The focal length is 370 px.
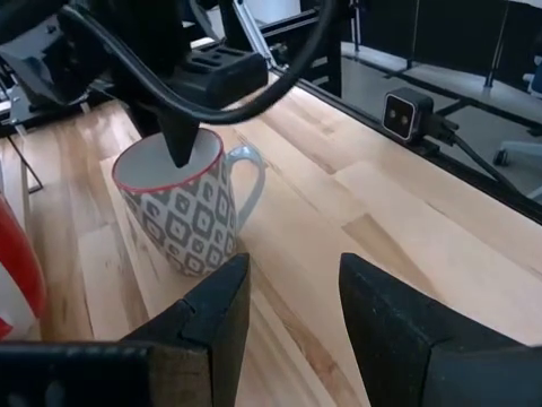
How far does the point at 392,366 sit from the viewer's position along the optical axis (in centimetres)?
7.3

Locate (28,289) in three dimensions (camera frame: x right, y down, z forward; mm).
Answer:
(-156, 56, 232)

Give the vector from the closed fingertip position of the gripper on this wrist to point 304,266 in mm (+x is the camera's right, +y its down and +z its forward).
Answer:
(19, 33, 198)

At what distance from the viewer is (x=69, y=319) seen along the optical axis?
30.0 centimetres

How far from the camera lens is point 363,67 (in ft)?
8.311

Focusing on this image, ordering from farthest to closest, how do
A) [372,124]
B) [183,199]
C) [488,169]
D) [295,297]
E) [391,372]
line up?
[372,124] → [488,169] → [295,297] → [183,199] → [391,372]

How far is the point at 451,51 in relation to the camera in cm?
210.9

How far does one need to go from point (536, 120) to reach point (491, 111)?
206 mm

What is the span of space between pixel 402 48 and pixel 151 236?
2.540 m

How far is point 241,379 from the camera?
24.3 cm

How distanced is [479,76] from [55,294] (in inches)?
91.12

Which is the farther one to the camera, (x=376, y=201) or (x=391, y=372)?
(x=376, y=201)

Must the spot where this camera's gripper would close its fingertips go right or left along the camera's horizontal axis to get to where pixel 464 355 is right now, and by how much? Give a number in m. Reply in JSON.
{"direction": "right", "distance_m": 0.019}

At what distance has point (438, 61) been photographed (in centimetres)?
221.1

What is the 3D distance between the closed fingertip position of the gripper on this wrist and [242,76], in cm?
14.1

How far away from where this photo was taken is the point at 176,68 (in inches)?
8.61

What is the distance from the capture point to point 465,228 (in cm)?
31.3

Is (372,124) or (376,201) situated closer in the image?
(376,201)

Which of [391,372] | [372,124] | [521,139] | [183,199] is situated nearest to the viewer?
[391,372]

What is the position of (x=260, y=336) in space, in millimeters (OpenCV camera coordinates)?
(-8, 97, 265)

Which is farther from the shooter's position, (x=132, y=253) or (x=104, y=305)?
(x=132, y=253)

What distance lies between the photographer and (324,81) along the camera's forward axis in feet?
2.701

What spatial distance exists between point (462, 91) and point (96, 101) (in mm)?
2010

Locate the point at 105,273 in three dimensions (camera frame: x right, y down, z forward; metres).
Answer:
(-0.153, 0.064, 0.335)

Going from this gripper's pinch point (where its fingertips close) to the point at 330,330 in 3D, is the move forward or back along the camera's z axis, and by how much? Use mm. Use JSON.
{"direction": "forward", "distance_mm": 151}

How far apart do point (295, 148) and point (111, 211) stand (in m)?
0.224

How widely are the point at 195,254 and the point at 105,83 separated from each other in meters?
0.145
